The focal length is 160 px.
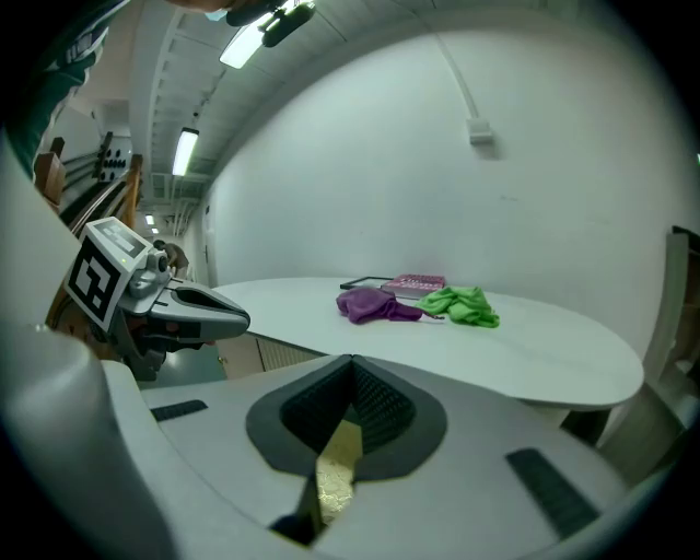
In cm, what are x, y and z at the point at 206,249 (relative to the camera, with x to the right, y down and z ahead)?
(-259.4, -48.9, 238.7)

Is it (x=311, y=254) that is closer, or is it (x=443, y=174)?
(x=443, y=174)

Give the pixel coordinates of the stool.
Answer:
(336, 468)

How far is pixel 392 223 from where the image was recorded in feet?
2.13

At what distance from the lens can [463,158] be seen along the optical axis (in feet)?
1.50

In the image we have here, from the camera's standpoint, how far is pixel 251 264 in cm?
137.4

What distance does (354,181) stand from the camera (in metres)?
0.71

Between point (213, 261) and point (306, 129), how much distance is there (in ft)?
7.75

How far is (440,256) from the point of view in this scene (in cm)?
56.2

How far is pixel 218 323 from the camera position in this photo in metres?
0.16

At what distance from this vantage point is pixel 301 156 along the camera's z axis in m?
0.89

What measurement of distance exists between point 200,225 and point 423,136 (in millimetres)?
3983

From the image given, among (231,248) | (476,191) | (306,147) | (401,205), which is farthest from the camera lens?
(231,248)

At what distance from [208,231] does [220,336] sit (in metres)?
3.16

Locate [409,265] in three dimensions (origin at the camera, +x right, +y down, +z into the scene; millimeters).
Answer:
(231, -47, 630)

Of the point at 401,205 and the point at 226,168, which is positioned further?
the point at 226,168

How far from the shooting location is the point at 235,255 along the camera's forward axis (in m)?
1.58

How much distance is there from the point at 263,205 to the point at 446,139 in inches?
50.40
